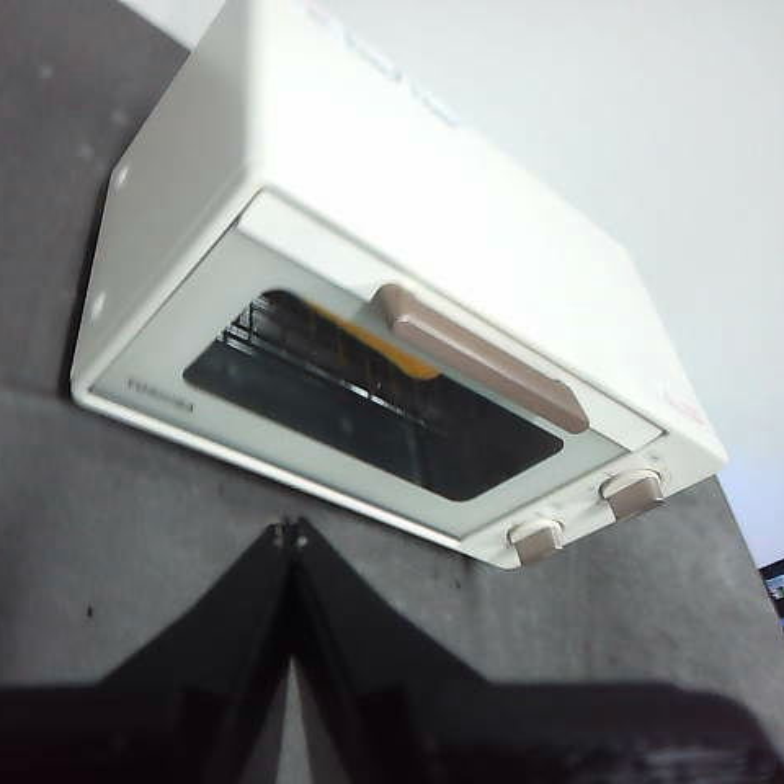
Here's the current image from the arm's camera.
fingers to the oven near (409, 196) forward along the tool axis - 26.8cm
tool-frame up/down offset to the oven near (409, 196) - up: 3.4cm
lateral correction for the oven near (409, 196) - right
